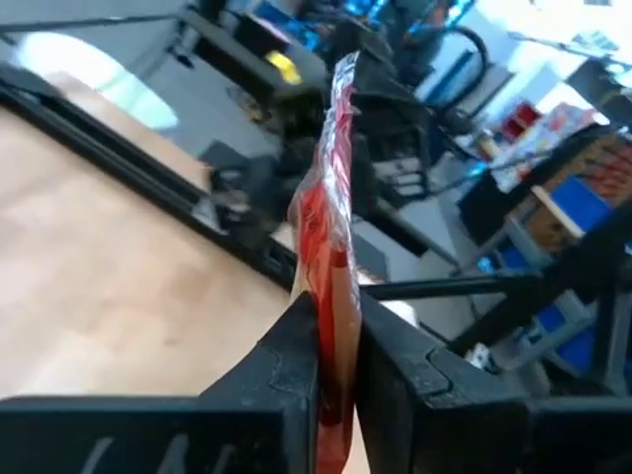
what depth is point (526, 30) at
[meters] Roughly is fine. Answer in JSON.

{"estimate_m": 4.60}

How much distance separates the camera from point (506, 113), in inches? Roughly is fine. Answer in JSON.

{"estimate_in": 190}

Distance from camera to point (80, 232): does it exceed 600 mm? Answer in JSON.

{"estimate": false}

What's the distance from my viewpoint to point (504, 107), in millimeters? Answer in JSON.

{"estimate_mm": 4831}

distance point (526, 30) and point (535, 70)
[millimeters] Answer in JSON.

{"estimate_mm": 424}

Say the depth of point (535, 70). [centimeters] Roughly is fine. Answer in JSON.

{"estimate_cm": 464}

